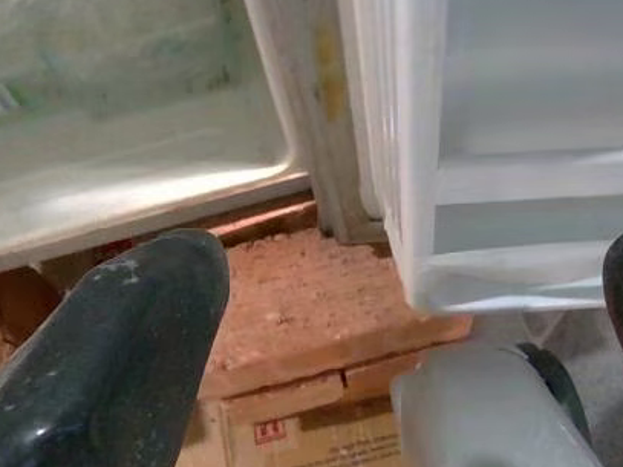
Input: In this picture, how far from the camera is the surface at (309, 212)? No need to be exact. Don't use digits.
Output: Forty-five centimetres
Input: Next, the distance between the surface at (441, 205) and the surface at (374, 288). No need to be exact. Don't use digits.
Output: Nineteen centimetres
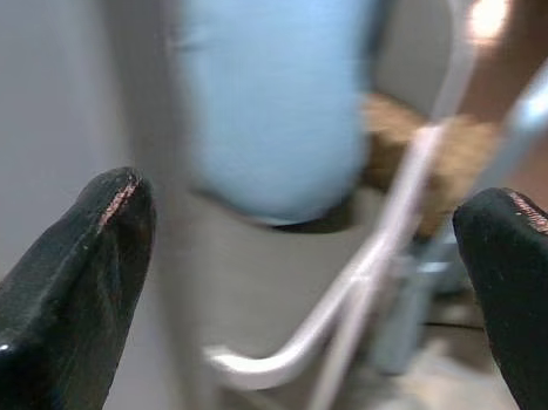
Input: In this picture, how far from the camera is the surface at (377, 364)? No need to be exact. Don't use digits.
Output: Ninety-four centimetres
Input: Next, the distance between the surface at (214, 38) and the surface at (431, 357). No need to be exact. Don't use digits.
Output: Seventy-four centimetres
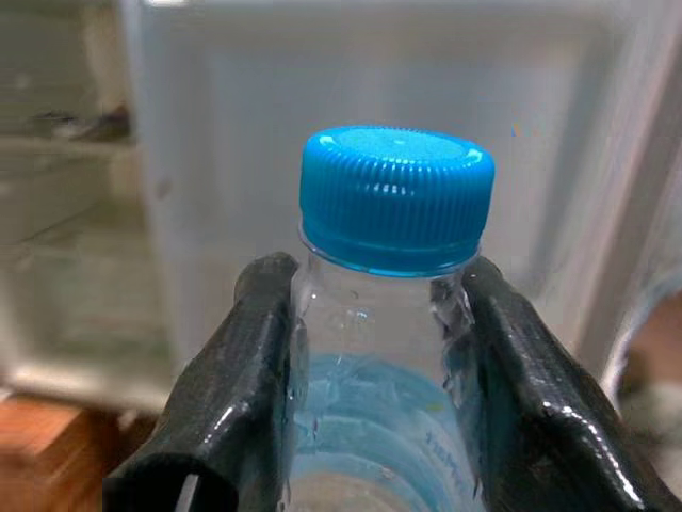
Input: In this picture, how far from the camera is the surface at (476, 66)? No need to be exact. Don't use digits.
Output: Twenty-eight centimetres
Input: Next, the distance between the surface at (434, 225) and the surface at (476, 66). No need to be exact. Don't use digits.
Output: Twenty-five centimetres
